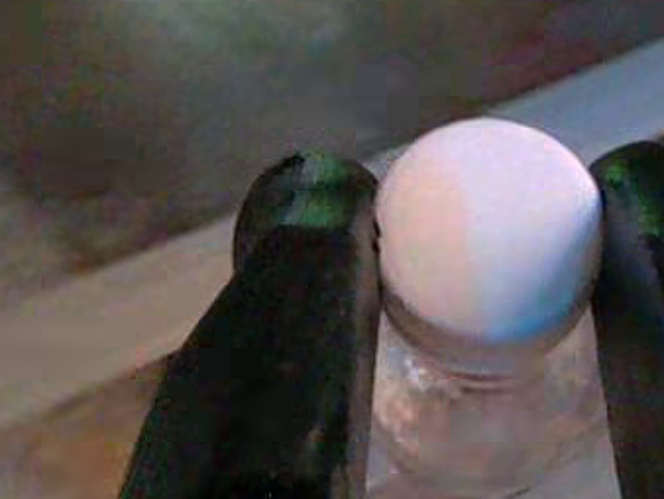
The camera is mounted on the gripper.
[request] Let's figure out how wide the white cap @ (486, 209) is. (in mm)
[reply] 24 millimeters
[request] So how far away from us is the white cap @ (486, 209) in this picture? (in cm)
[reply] 8.7 centimeters
